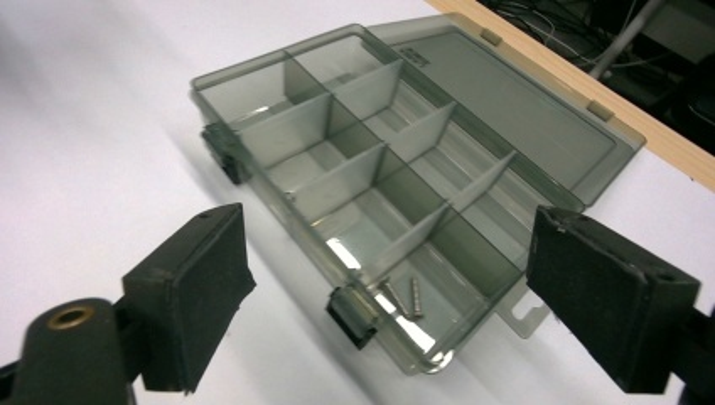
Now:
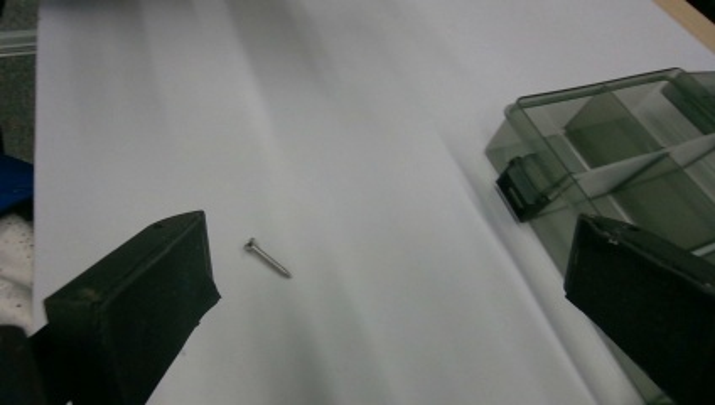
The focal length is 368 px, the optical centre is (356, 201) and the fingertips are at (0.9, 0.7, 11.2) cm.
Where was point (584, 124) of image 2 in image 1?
[296, 90]
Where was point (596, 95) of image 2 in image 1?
[284, 61]
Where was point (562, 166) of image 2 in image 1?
[229, 129]
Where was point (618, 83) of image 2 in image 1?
[299, 47]
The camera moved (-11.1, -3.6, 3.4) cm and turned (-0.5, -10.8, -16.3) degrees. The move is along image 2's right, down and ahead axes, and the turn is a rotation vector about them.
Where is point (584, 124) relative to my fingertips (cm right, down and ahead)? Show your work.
Same point in image 1: (296, 90)
Lens distortion: small
With the camera's turn undone = (296, 90) rotated by (0.5, 10.8, 16.3) degrees = (399, 84)
Shift in x = 399 - 584 = -185 px
Pixels from centre = 399 - 356 = 43 px
Depth = (focal length × move right - pixels from centre × move ahead) / shift = (368 × (-11.1) - 43 × 3.4) / (-185) = (-4084.8 - 146.2) / (-185) = -4231 / (-185) = 22.9 cm
Right of the camera ≈ 14.3 cm
Down from the camera ≈ -4.9 cm
From the fingertips = (right, down, depth) - fingertips = (14.3, -4.9, 22.9) - (0.9, 0.7, 11.2) = (13.4, -5.6, 11.7) cm
Between the fingers? no
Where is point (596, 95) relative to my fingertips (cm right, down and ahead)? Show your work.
Same point in image 1: (284, 61)
Lens distortion: small
With the camera's turn undone = (284, 61) rotated by (0.5, 10.8, 16.3) degrees = (395, 54)
Shift in x = 395 - 596 = -201 px
Pixels from centre = 395 - 356 = 39 px
Depth = (focal length × move right - pixels from centre × move ahead) / shift = (368 × (-11.1) - 39 × 3.4) / (-201) = (-4084.8 - 132.6) / (-201) = -4217.4 / (-201) = 21.0 cm
Right of the camera = (x - centre x) × depth / focal length = (596 - 356) × 21.0 / 368 = 13.7 cm
Down from the camera = (y - centre y) × depth / focal length = (95 - 201) × 21.0 / 368 = -6.0 cm
From the fingertips = (right, down, depth) - fingertips = (13.7, -6.0, 21.0) - (0.9, 0.7, 11.2) = (12.8, -6.7, 9.8) cm
Between the fingers? no
